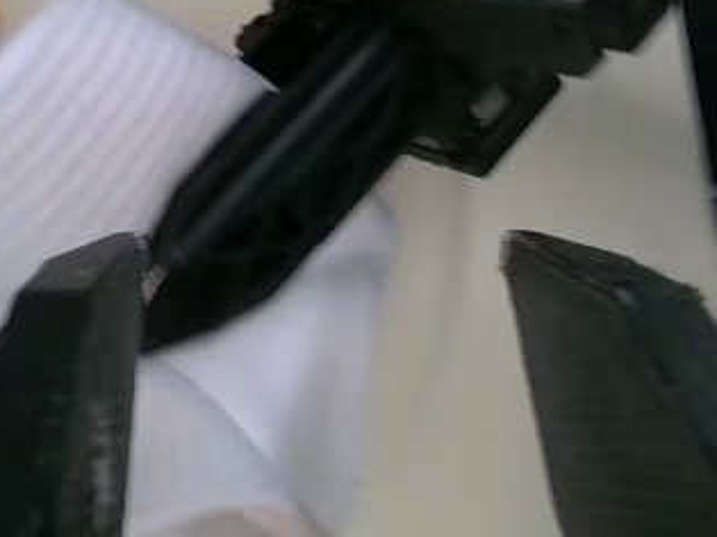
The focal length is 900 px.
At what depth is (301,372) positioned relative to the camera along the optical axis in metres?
0.147

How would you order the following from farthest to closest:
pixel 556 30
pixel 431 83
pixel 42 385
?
pixel 431 83 → pixel 556 30 → pixel 42 385

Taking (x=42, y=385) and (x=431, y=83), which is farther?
(x=431, y=83)

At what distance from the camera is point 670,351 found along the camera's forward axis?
7.2 cm

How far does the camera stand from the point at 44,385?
0.065 metres

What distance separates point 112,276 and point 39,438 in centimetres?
2.1

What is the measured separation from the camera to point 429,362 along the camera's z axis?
0.785ft

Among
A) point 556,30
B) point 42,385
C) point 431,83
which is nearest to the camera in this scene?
point 42,385

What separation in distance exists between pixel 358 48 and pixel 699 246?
0.196m

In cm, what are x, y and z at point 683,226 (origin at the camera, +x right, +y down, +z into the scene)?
(10.6, -1.5, 31.2)

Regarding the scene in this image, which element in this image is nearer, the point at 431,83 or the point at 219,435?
the point at 219,435

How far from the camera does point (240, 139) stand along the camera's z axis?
0.471 ft

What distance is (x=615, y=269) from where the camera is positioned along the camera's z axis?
0.086 metres

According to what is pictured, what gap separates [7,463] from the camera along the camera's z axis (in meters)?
0.060

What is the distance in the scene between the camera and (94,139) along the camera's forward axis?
13.7 cm

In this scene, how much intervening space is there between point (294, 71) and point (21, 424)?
10.6 cm

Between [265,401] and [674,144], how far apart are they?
0.821 ft

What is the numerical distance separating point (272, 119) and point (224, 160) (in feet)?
0.034

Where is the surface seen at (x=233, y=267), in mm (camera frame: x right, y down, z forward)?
(-20, 0, 140)

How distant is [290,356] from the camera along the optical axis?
147 millimetres

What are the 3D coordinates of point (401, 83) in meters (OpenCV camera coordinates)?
(0.007, -0.031, 0.150)

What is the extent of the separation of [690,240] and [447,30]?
0.192 metres
